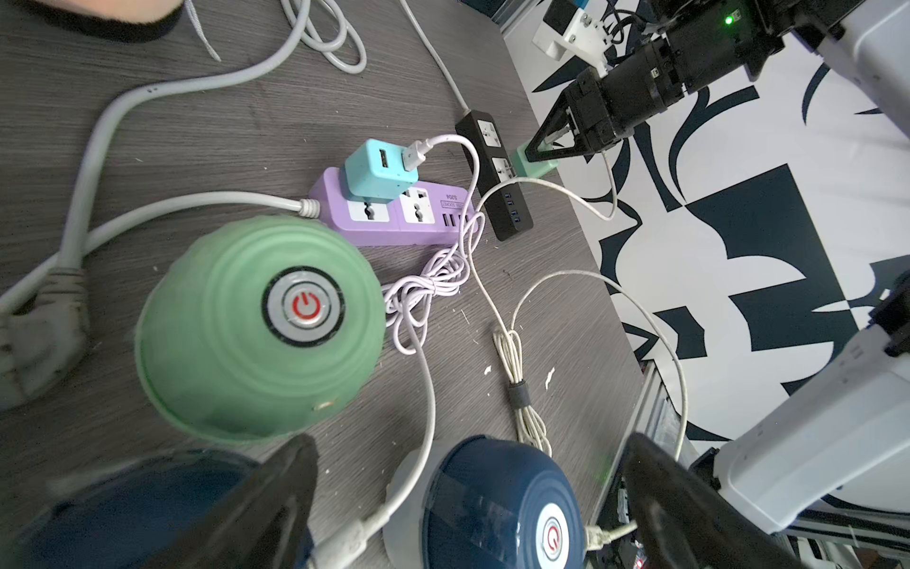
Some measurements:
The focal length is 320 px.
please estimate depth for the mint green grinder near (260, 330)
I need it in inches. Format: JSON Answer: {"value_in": 4.2}
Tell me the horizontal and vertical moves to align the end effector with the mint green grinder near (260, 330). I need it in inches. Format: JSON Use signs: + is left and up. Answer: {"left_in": 2.7, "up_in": 0.9}
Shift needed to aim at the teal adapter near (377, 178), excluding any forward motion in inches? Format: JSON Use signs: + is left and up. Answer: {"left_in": 2.3, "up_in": 1.7}
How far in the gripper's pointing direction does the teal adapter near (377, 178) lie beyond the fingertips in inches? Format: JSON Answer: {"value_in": 6.2}
